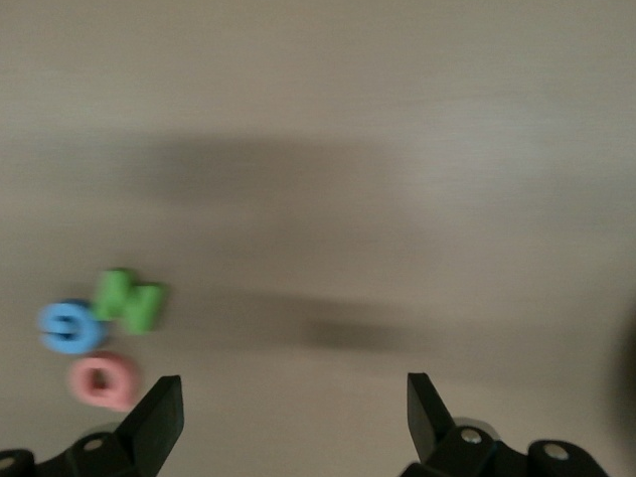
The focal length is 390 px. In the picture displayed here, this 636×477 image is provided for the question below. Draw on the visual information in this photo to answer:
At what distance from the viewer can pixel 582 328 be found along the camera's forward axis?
0.665ft

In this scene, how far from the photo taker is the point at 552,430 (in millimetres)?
214

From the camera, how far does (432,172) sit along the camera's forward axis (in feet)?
0.639

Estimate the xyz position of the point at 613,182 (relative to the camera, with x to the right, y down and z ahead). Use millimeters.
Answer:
(145, -27, 188)

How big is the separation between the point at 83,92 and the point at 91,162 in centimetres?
3.6

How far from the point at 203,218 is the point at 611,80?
21.0 centimetres

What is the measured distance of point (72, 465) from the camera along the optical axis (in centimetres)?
9.6

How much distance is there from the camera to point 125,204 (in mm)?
211

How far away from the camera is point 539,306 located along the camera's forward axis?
0.203 metres

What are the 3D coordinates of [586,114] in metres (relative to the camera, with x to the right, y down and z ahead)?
(0.128, -0.059, 0.184)

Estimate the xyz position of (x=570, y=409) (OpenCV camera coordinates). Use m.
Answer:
(0.139, 0.094, 0.211)

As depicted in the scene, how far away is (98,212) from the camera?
8.38 inches

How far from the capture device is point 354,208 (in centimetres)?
20.1

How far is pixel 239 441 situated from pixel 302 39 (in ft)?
0.742

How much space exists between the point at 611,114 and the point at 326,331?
0.177m

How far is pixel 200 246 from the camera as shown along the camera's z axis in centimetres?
21.2

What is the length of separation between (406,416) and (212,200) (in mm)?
161

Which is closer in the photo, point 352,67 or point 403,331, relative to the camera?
point 352,67

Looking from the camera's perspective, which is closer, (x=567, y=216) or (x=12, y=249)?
(x=567, y=216)

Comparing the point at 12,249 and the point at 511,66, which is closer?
the point at 511,66

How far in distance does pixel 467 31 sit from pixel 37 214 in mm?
244
